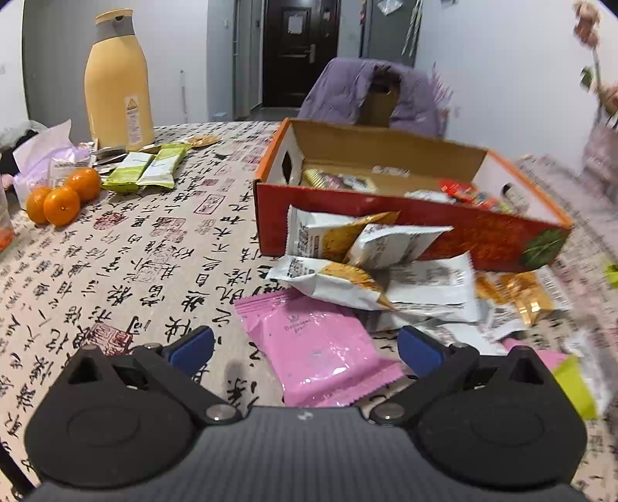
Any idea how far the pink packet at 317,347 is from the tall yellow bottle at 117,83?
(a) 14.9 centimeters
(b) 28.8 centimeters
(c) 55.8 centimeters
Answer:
(c) 55.8 centimeters
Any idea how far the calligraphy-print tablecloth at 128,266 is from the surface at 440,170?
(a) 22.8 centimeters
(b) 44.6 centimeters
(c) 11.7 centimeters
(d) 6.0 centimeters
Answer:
(b) 44.6 centimeters
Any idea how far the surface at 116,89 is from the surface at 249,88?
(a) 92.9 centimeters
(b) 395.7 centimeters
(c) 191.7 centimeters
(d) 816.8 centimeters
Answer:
(b) 395.7 centimeters
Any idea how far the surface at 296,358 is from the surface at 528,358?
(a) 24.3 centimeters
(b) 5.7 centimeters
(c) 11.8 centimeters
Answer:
(c) 11.8 centimeters
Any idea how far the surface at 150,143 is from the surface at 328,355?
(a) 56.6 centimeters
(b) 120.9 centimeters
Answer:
(a) 56.6 centimeters
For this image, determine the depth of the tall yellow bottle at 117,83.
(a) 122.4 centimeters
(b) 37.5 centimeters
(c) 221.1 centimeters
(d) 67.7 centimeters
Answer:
(b) 37.5 centimeters
